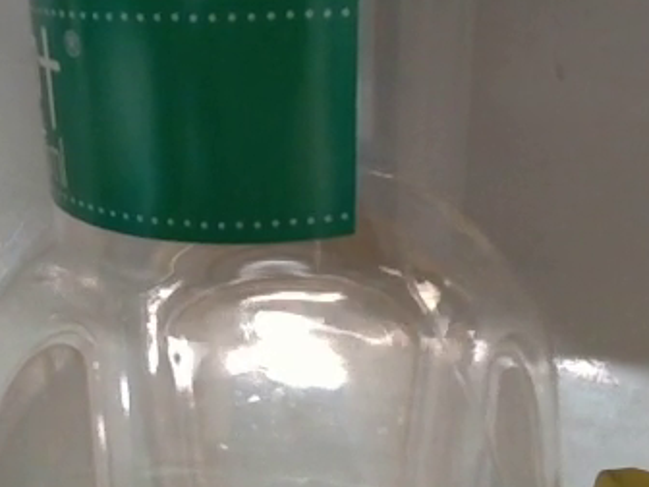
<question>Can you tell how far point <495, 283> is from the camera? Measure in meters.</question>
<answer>Roughly 0.103m.</answer>
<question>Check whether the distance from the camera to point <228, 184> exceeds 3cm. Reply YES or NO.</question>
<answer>YES</answer>
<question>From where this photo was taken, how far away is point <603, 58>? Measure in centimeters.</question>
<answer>It's 9.1cm away.</answer>
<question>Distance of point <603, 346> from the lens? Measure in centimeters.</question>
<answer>10.5cm from the camera.</answer>
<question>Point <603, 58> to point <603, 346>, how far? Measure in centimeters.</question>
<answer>I get 3.9cm.</answer>
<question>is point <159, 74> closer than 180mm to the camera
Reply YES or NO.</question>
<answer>YES</answer>
